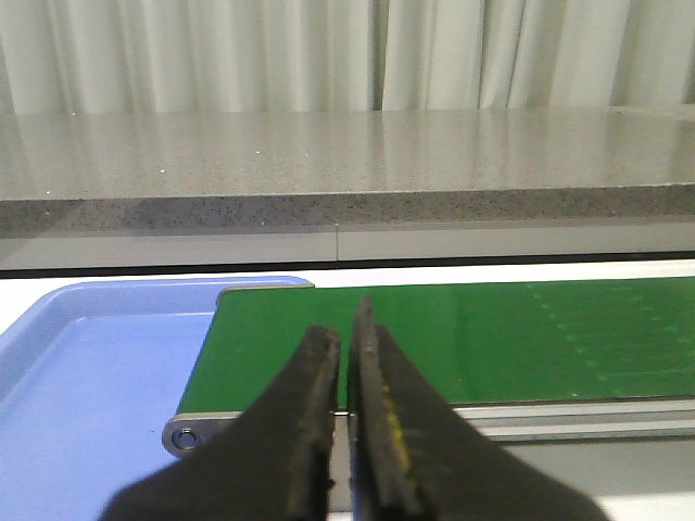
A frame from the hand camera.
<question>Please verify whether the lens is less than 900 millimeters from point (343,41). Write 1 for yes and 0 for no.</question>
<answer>0</answer>
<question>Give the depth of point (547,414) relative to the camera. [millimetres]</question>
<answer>305</answer>
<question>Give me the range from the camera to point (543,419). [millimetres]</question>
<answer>306</answer>
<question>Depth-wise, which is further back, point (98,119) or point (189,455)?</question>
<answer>point (98,119)</answer>
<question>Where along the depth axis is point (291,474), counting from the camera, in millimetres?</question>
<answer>64</answer>
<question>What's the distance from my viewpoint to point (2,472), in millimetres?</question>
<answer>349</answer>
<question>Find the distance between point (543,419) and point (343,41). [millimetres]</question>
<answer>994</answer>
